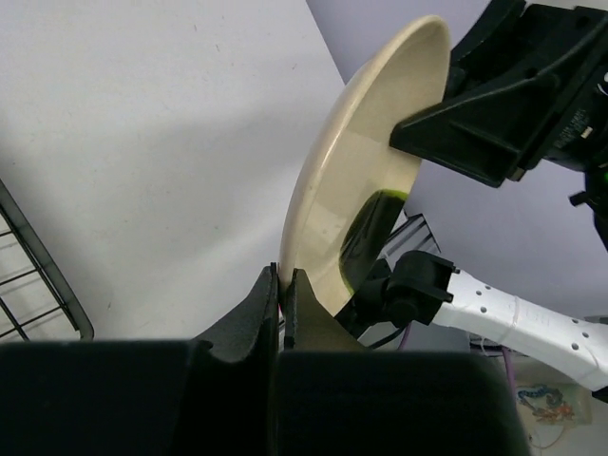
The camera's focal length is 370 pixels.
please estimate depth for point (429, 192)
73.2 cm
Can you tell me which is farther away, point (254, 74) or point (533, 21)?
Point (254, 74)
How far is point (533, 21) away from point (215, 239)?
35.6 cm
